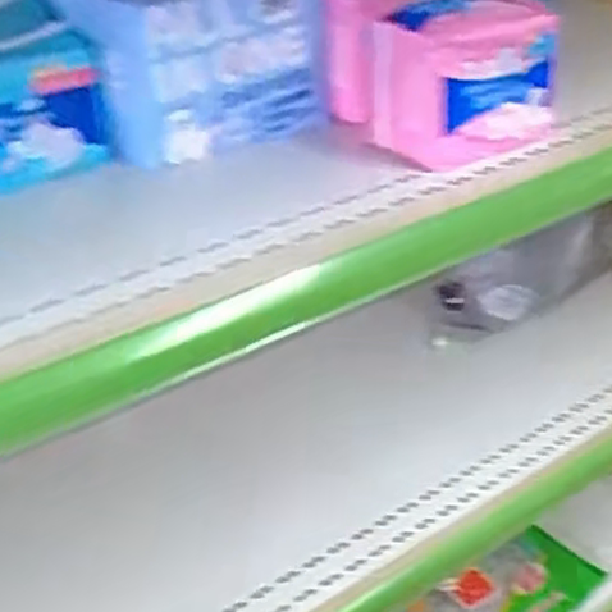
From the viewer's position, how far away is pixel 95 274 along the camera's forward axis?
0.67 metres

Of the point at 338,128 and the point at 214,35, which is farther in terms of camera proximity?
the point at 338,128

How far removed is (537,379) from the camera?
40.20 inches

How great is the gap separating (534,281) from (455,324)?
97 millimetres

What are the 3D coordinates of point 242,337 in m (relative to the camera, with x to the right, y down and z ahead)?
(-0.033, 0.018, 0.525)

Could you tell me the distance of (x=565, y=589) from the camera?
3.492ft

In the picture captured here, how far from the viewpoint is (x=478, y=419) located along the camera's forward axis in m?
1.03

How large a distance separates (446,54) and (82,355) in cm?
28.9

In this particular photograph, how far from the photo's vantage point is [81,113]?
2.113 feet

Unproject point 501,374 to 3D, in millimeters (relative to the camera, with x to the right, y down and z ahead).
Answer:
(218, 76, 1012)

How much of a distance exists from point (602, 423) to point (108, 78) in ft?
1.77

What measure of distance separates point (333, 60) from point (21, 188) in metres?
0.23

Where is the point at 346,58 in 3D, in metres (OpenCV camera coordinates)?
(0.032, -0.178, 0.684)

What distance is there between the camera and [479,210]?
60.2 cm

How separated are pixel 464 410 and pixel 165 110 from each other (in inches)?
20.30

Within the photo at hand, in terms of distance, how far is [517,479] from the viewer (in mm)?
826

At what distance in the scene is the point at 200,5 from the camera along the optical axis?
2.042ft

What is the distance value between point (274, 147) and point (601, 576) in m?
0.70

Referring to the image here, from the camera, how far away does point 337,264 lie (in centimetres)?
55.4
